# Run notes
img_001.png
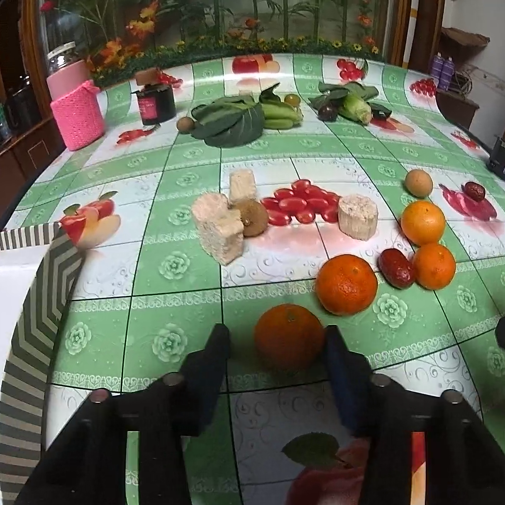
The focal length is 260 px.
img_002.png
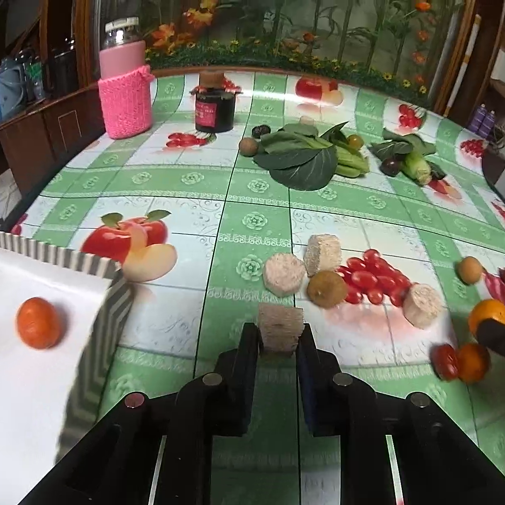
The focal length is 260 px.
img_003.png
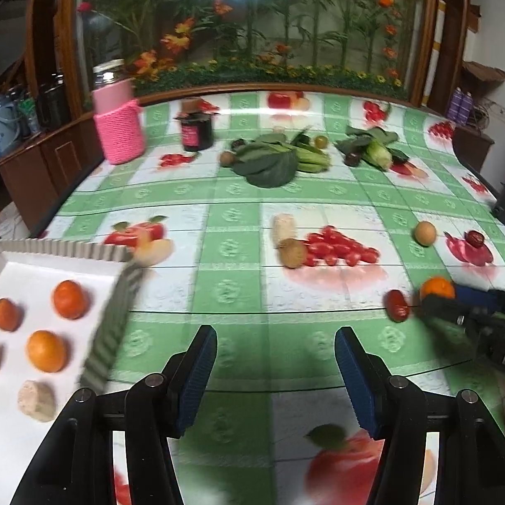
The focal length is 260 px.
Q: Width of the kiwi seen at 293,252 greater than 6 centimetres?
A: no
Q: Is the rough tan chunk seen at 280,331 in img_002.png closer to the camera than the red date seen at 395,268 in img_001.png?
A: yes
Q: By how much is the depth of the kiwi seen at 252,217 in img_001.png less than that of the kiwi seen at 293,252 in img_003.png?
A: 4.9 centimetres
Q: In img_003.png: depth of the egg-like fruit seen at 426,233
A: 23.6 centimetres
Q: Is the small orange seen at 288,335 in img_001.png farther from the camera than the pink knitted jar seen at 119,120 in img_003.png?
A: no
